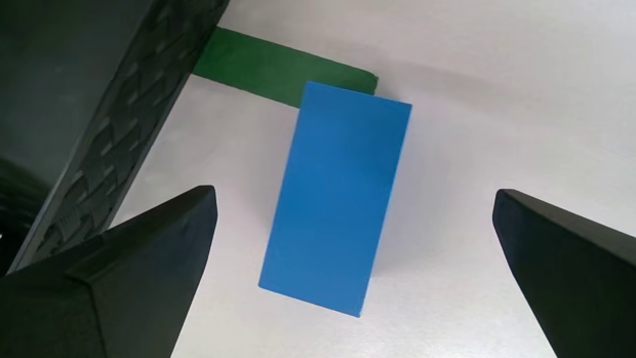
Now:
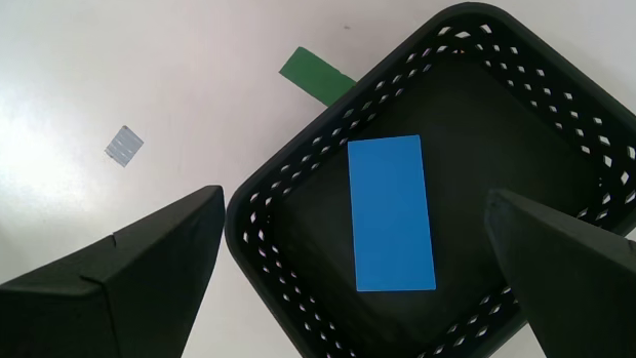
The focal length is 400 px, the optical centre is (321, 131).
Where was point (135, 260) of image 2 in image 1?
on the gripper
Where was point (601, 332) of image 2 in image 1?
on the gripper
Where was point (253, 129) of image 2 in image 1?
out of view
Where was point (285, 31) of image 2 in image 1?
out of view
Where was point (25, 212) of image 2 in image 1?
out of view
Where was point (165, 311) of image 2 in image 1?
on the gripper
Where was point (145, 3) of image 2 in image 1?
out of view
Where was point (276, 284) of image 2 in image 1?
out of view
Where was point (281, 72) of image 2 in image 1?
out of view
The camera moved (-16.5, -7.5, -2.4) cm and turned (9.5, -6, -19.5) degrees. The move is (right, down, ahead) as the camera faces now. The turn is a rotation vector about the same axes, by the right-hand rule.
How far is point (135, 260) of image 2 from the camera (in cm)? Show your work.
Same point in image 1: it moves with the camera, so can't triangulate
Estimated depth ≈ 6.5 cm
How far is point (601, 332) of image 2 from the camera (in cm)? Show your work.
Same point in image 1: it moves with the camera, so can't triangulate
Estimated depth ≈ 6.8 cm
